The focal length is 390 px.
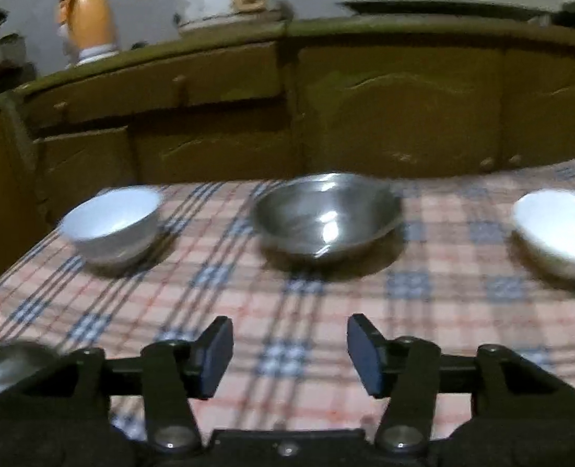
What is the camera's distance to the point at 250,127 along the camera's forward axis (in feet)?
2.39

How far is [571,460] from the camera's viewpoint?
0.132ft

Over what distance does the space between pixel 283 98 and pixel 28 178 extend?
0.77 metres

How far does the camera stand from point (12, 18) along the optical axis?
121.5cm

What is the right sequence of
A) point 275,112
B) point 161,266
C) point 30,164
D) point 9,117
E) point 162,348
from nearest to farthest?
point 162,348
point 161,266
point 275,112
point 9,117
point 30,164

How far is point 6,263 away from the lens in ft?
3.18

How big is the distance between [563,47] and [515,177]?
10.48 inches

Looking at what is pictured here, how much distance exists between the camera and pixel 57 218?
3.267 ft

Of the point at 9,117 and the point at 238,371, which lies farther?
the point at 9,117

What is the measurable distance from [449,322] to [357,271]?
11.0 centimetres

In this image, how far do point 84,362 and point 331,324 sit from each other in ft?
0.87

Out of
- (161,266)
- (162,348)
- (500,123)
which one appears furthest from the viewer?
(500,123)

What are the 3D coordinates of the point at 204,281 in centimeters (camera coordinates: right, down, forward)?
(-8.5, 5.0, 39.6)

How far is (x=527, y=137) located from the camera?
588 millimetres

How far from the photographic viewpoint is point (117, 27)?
1157mm

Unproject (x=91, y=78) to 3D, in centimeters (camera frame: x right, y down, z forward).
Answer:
(-43.9, -34.6, 74.2)

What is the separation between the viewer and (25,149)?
894 mm

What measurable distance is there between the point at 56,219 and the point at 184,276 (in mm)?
823

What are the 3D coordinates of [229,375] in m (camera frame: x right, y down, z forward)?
(-0.045, 0.110, 0.286)

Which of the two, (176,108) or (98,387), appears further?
(176,108)

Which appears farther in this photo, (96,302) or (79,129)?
(79,129)

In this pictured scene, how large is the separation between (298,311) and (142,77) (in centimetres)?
61.1

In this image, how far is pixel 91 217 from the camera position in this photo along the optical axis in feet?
1.47
